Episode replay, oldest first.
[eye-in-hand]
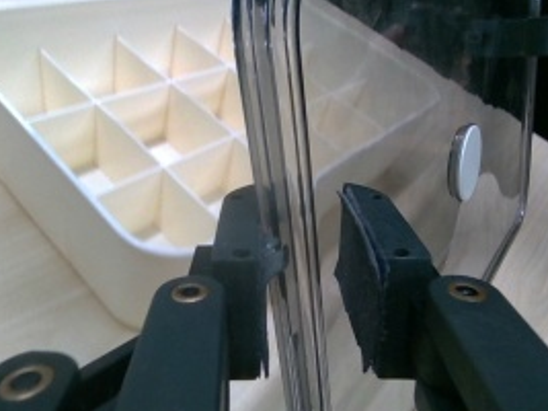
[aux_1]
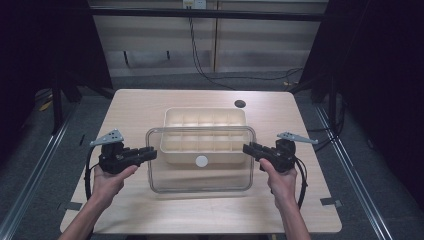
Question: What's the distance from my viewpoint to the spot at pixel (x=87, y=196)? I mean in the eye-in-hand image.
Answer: 175 mm

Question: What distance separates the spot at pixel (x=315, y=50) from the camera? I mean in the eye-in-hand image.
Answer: 115 mm

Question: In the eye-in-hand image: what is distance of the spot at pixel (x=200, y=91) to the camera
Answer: 324 mm

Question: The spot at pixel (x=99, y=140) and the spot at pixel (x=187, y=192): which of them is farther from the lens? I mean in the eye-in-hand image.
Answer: The spot at pixel (x=99, y=140)

